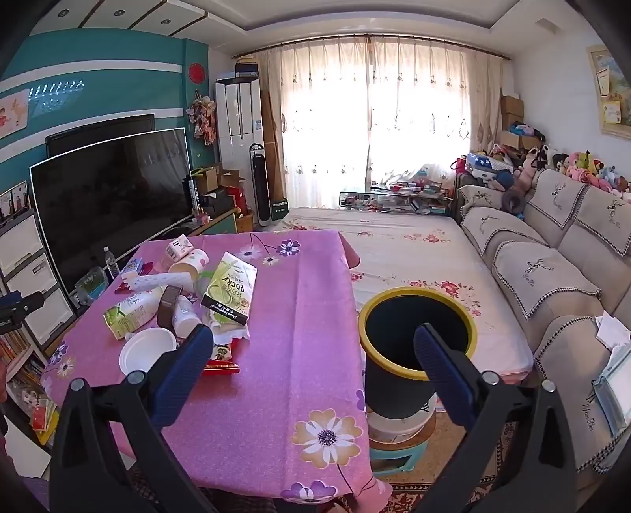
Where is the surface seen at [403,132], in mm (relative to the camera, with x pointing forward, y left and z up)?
(2412, -1051, 1471)

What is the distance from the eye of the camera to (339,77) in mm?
2252

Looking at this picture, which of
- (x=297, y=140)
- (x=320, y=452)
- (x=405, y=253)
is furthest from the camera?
(x=297, y=140)

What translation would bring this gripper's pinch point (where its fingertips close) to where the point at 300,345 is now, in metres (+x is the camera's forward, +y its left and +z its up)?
(0.201, 0.019, -0.087)

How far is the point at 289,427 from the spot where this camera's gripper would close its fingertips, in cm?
17.7

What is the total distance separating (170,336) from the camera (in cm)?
27.8

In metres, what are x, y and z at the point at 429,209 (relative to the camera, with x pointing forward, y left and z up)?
(2.362, -1.256, 0.526)

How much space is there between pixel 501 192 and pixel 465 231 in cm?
55.0

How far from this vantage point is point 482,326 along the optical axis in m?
0.937

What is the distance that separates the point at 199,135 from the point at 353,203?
1870 millimetres

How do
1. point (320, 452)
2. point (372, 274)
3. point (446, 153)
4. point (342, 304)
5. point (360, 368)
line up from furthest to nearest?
point (446, 153) > point (372, 274) > point (342, 304) > point (360, 368) > point (320, 452)

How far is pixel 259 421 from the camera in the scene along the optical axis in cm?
22.6

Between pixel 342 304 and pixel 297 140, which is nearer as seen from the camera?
pixel 342 304

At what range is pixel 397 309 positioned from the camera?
0.505 meters

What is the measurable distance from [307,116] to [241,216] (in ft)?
4.767

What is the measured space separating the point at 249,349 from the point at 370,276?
1.177 metres

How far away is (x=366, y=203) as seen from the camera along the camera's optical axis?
2.638 meters

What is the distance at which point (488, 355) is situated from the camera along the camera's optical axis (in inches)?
30.66

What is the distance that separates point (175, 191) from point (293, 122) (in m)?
1.680

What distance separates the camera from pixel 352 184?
9.413 feet

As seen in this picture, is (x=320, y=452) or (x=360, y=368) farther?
(x=360, y=368)

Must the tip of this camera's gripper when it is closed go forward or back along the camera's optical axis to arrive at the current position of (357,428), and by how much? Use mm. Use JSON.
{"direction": "forward", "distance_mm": 85}

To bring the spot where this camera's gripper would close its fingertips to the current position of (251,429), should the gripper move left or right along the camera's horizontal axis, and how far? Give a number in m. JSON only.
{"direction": "left", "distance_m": 0.070}

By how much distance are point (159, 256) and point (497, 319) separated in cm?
147.3

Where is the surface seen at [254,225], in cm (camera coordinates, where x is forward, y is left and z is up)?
(267.5, 65.7, 37.4)

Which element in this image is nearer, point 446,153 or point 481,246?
point 481,246

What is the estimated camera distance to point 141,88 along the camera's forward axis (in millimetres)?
1328
